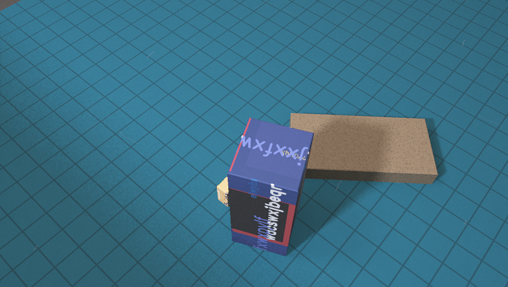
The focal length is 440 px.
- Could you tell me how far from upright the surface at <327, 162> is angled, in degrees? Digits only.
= 90
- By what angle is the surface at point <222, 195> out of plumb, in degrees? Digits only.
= 0
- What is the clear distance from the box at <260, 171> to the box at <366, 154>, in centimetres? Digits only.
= 3.0
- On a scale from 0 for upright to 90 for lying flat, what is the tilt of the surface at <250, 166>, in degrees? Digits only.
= 90
